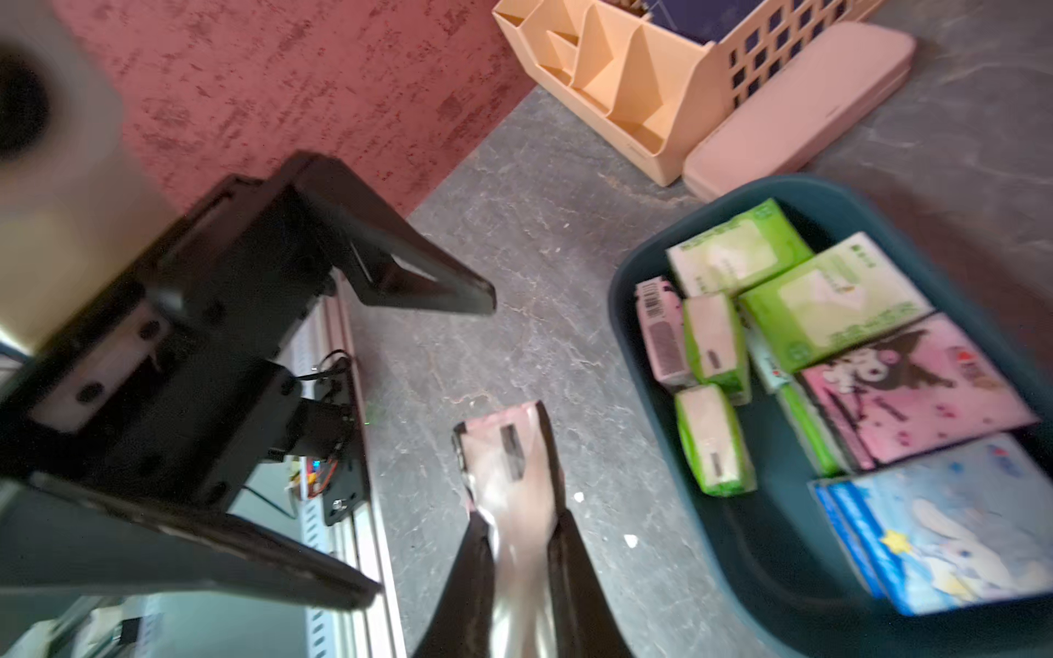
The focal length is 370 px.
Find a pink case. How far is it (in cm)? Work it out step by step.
Position in the image: (850, 69)
Edges: (771, 78), (827, 145)
Size in pixels = √((827 − 771)² + (145 − 78)²) = 87 px
Physical size ≈ 7.2 cm
Depth = focal length × physical size ÷ size in pixels = 370 × 7.2 ÷ 87 = 30.6 cm
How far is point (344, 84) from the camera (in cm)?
49.5
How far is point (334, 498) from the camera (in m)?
0.435
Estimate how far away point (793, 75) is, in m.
0.305
